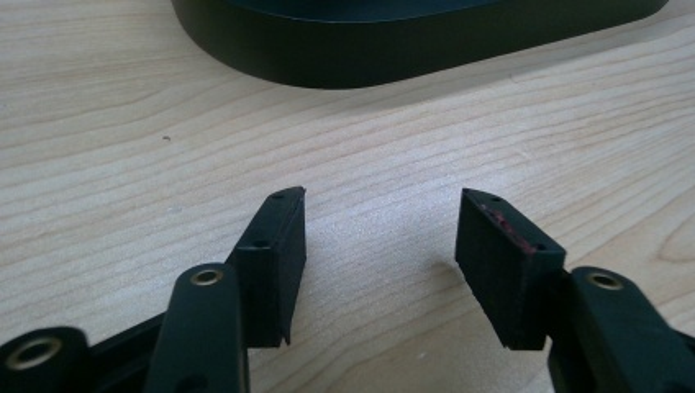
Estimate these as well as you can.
The z-distance from the camera to the spot at pixel (246, 274) is 6.9 centimetres.
The distance of the spot at pixel (666, 92) from the spot at pixel (266, 339) is about 20.0 centimetres.
From the viewpoint of this photo, the spot at pixel (666, 92) is 16.1 centimetres away.
